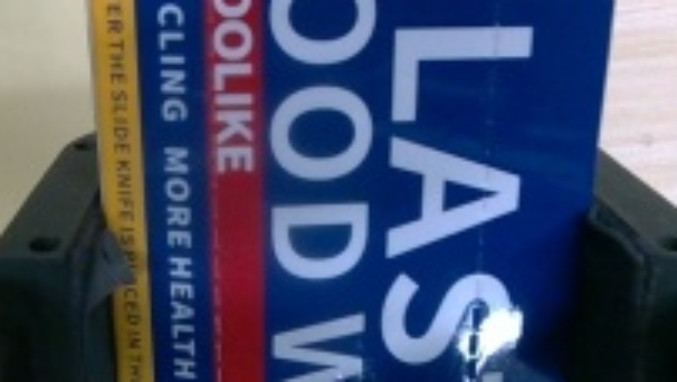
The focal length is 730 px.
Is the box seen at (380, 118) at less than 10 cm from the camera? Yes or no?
yes
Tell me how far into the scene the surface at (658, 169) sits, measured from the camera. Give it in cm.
35.9 cm
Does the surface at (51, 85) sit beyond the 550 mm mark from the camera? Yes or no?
no
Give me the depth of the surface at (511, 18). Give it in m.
0.077 m
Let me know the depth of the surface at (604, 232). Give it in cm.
8.4 cm
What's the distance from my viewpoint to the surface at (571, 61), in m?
0.080 m
